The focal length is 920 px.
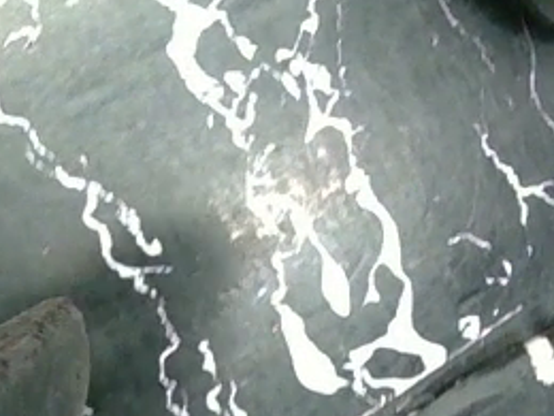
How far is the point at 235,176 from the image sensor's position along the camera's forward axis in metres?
0.224

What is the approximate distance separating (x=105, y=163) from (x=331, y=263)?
62mm

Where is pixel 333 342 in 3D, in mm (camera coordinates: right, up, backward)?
(15, -34, -236)

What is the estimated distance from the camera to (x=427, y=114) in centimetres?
24.2

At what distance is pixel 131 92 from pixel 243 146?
30mm

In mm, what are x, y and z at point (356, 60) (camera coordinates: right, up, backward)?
(21, 37, -234)

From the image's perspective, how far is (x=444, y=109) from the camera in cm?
24.4

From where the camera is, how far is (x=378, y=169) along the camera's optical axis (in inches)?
9.35

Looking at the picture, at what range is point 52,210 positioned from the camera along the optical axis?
209 millimetres

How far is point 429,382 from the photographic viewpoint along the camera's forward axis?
0.246m

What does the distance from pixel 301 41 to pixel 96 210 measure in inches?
2.53

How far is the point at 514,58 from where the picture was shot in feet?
0.822

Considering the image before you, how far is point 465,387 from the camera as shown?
252 mm

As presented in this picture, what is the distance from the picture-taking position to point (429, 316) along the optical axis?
0.804ft

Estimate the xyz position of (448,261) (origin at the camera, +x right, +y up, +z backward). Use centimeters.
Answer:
(4.7, -1.4, -24.6)
